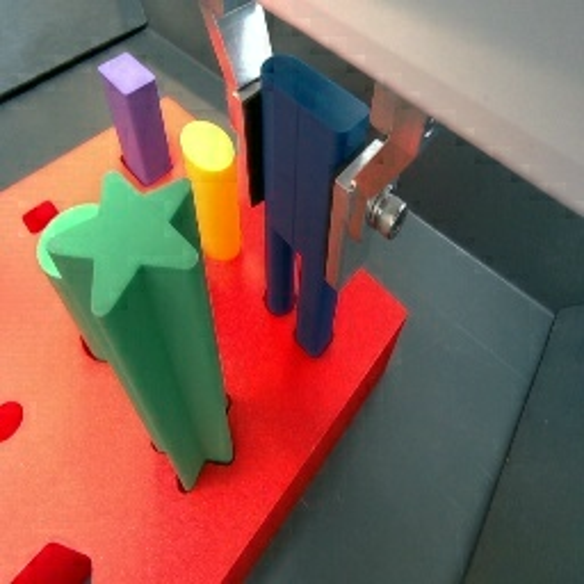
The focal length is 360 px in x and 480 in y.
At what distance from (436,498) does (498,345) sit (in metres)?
0.10

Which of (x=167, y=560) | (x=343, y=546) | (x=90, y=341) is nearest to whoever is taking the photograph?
(x=167, y=560)

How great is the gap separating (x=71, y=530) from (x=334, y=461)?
132 mm

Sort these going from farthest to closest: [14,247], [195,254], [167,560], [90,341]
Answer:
[14,247] > [90,341] > [167,560] > [195,254]

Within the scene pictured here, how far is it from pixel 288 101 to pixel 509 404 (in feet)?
0.68

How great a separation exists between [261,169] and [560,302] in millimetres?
237

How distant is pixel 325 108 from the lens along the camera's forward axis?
0.379ft

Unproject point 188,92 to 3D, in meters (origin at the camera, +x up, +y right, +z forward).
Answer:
(0.161, -0.104, 0.380)

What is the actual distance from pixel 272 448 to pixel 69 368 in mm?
105

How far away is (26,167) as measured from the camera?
0.32 meters

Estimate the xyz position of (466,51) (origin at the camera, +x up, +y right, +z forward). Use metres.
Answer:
(0.031, 0.031, 0.060)

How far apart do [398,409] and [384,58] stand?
0.18 metres

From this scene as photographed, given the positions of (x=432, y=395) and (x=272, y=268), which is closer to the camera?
(x=272, y=268)

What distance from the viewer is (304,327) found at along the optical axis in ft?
0.58

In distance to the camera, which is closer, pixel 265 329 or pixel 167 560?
pixel 167 560

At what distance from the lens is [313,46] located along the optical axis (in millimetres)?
313

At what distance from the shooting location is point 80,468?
0.15m

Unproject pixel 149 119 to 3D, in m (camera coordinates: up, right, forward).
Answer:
(0.078, -0.082, 0.215)

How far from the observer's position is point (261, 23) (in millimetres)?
133

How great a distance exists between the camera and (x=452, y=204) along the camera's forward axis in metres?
0.28

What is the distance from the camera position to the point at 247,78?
0.443 ft

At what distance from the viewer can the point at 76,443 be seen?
0.521ft

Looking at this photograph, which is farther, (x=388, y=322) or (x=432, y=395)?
(x=432, y=395)
